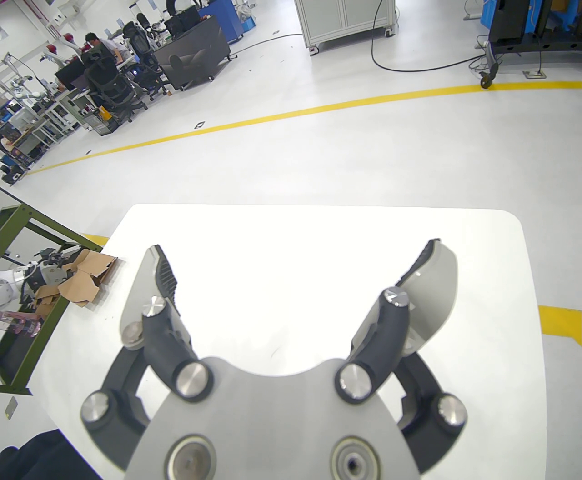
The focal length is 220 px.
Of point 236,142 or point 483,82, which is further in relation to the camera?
point 236,142

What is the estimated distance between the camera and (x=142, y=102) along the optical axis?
3454 millimetres

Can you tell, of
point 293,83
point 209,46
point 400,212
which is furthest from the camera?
point 209,46

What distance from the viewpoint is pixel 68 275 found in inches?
23.52

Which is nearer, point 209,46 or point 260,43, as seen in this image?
point 209,46

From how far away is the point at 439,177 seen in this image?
3.496 ft

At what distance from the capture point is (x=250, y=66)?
3.015 m

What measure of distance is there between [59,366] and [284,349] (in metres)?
0.566

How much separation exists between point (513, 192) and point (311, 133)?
4.137 ft

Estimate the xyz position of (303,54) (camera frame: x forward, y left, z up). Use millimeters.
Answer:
(2621, -287, 2220)

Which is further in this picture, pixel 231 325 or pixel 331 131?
pixel 331 131

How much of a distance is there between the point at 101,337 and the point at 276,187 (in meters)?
1.177

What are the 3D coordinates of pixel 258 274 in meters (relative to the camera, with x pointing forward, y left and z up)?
(0.433, 0.046, -0.087)

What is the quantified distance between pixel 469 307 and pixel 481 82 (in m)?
1.846

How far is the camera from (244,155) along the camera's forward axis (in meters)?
1.794

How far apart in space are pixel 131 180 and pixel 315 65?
2358 millimetres

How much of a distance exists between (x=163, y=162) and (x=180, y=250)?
2.066m

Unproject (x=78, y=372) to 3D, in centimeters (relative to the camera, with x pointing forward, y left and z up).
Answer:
(44.8, 45.5, -31.8)

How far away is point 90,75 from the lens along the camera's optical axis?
9.148ft

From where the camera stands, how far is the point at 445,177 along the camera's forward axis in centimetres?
105.6

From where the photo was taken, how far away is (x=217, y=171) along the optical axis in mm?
1789

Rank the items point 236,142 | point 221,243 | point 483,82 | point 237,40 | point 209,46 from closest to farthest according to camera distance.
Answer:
point 221,243 → point 483,82 → point 236,142 → point 209,46 → point 237,40

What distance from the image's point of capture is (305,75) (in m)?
2.271
